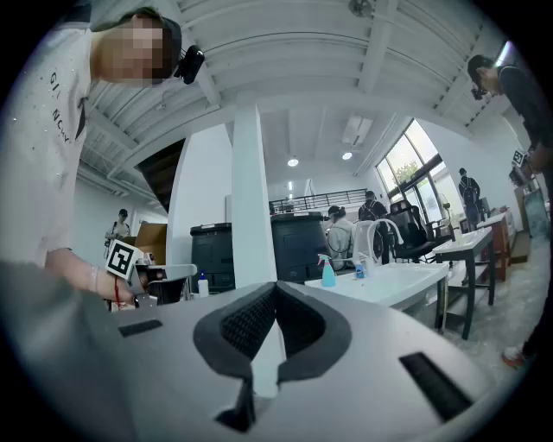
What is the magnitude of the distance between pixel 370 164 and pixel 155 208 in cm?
836.8

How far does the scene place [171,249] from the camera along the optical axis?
40.26 inches

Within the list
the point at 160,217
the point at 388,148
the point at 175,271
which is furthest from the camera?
the point at 388,148

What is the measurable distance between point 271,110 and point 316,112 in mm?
3496

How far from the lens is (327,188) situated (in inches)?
248.01

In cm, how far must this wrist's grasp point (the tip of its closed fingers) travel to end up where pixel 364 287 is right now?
74.0

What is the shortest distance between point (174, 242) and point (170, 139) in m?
1.500

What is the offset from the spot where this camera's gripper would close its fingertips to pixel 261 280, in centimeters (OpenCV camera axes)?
(-7.3, 27.8, 56.2)

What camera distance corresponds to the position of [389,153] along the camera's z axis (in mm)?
4071

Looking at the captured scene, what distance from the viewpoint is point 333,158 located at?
561.8 cm

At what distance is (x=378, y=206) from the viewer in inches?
75.51

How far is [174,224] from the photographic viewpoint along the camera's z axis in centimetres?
109.6

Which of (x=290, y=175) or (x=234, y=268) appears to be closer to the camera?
(x=234, y=268)

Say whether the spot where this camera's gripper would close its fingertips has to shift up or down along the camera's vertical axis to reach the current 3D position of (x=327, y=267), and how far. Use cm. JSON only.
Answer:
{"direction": "down", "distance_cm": 24.0}

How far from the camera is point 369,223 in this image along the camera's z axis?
1.075 meters

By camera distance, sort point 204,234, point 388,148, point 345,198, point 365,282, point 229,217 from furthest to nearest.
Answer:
point 345,198
point 388,148
point 229,217
point 204,234
point 365,282

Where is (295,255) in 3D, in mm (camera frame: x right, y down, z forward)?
(153, 284, 983)

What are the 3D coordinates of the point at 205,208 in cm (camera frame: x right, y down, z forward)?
(-99.2, -15.3, 169.1)

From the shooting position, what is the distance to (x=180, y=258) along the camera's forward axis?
108.6cm

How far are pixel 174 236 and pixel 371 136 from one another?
6640 millimetres

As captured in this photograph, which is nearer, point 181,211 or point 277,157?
point 181,211

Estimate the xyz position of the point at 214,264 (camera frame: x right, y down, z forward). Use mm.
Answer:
(-526, 389, 1025)

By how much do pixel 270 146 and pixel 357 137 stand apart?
361.4cm

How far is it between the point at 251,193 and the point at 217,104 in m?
1.320

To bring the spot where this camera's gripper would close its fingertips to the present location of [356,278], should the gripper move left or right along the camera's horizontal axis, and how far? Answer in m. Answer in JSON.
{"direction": "right", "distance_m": 0.520}

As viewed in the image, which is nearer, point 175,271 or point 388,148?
point 175,271

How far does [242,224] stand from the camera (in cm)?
76.1
